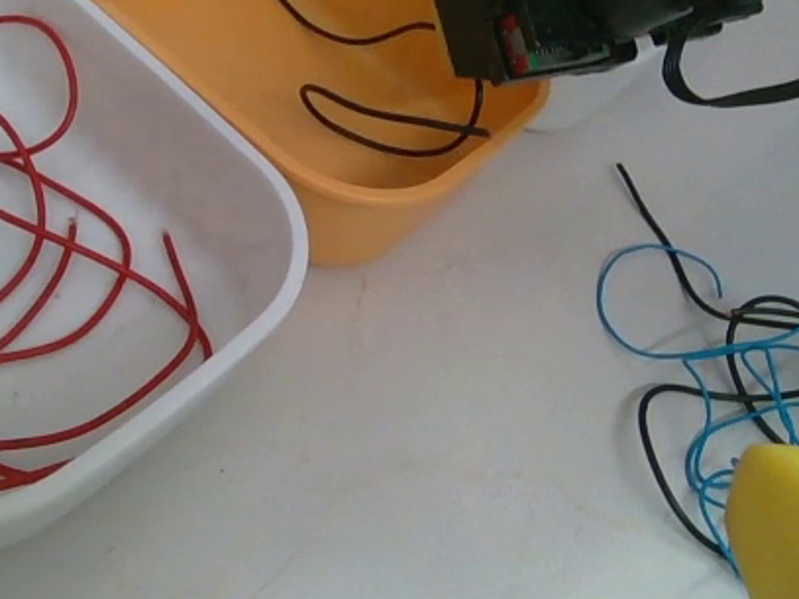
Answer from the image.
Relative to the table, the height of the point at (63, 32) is 4.6 centimeters.
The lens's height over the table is 26.1 centimeters.
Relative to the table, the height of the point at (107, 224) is 0.0 centimeters.
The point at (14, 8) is 3.8 centimeters above the table.
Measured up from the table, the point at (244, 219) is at 4.1 centimeters.
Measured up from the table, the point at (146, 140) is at 3.3 centimeters.
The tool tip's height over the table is 17.1 centimeters.
